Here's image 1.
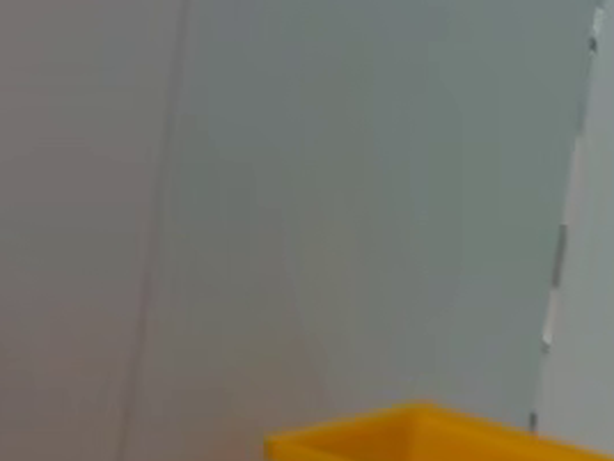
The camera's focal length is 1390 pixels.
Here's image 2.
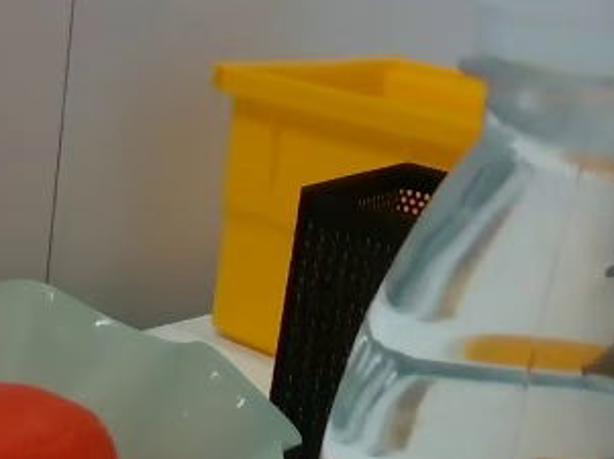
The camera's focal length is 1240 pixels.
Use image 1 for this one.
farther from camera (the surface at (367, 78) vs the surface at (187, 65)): The surface at (367, 78).
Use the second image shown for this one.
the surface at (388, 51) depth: 71.1 cm.
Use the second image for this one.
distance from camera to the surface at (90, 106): 54.0 cm.
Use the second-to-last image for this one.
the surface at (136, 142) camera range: 61.0 cm.
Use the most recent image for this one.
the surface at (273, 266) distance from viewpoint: 52.2 cm.
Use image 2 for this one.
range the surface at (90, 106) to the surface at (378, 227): 22.5 cm.
